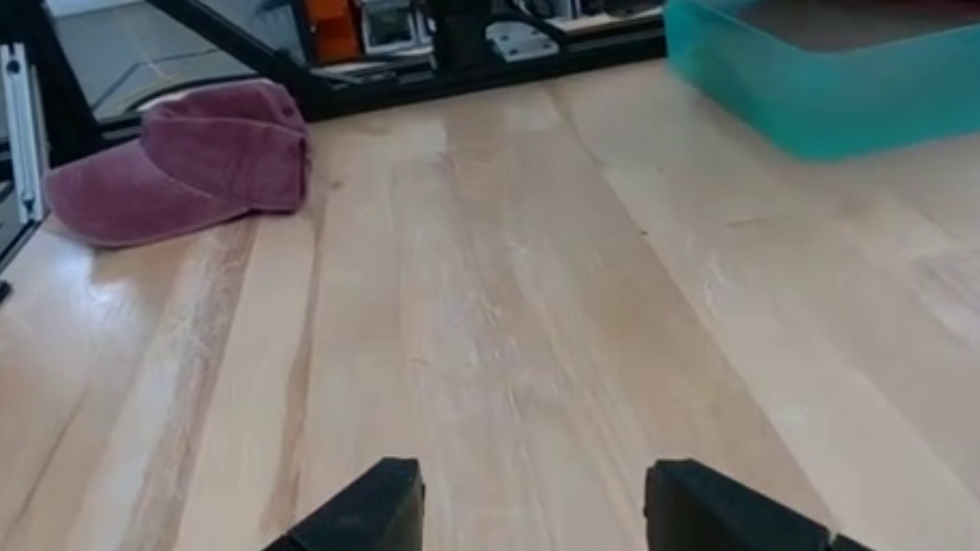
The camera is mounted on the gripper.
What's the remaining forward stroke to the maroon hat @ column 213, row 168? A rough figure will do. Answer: roughly 40 cm
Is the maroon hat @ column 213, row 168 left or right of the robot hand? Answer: left
